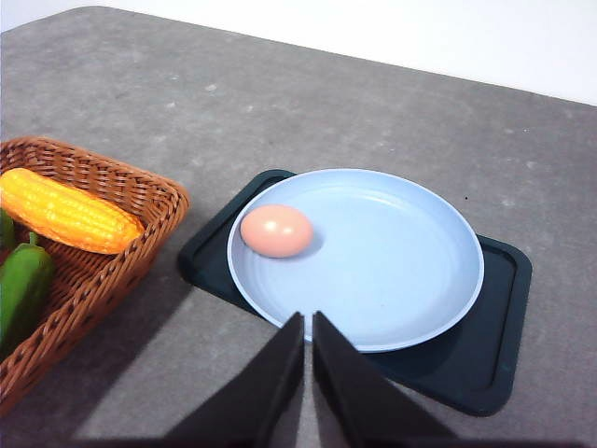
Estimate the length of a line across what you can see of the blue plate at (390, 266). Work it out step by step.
True span: about 19.4 cm
Opposite edges: (235, 220), (477, 293)
Span in the image = sqrt((477 - 235)^2 + (293 - 220)^2) = 253 px
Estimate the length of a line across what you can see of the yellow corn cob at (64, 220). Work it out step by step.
True span: about 4.3 cm
Opposite edges: (57, 241), (77, 189)
Span in the image = sqrt((77 - 57)^2 + (241 - 189)^2) = 56 px
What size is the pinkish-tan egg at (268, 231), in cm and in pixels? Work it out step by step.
True span: about 5.8 cm
Opposite edges: (241, 231), (312, 231)
Span in the image = 312 - 241 = 71 px
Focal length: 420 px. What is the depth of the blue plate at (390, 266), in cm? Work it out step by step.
Distance = focal length * true span / span in the image = 420 * 19.4 / 253 = 32.2 cm
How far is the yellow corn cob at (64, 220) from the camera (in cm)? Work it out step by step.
Distance = focal length * true span / span in the image = 420 * 4.3 / 56 = 32.2 cm
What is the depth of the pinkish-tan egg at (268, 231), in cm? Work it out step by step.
Distance = focal length * true span / span in the image = 420 * 5.8 / 71 = 34.3 cm
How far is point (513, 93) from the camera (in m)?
0.609
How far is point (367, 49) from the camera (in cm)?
67.9
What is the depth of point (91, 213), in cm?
32.1
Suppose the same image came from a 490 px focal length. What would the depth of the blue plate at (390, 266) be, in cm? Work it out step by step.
Distance = focal length * true span / span in the image = 490 * 19.4 / 253 = 37.6 cm
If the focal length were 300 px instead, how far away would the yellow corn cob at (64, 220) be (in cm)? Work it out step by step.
Distance = focal length * true span / span in the image = 300 * 4.3 / 56 = 23.0 cm
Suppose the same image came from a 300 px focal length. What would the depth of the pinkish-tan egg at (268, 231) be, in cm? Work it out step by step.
Distance = focal length * true span / span in the image = 300 * 5.8 / 71 = 24.5 cm
